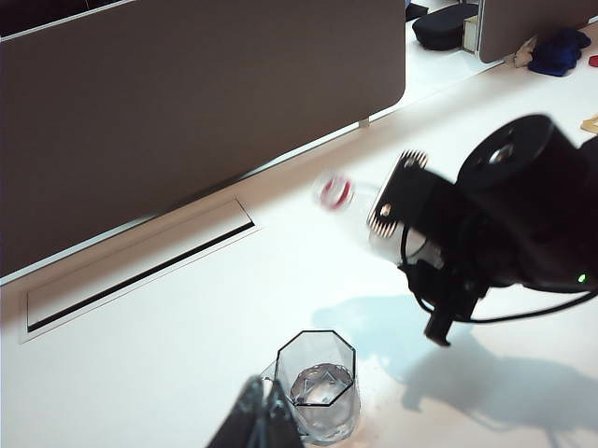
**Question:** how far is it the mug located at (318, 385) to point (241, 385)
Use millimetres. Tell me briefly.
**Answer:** Best guess: 99 millimeters.

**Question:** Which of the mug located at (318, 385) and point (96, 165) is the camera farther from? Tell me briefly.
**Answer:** It's point (96, 165).

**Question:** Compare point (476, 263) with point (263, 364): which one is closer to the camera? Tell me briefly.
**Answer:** Point (476, 263), by the look of it.

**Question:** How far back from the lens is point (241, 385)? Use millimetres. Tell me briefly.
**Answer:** Somewhere near 519 millimeters.

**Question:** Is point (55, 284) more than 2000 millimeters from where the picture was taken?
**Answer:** No.

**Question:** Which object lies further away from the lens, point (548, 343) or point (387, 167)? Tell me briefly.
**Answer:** Point (387, 167) is further.

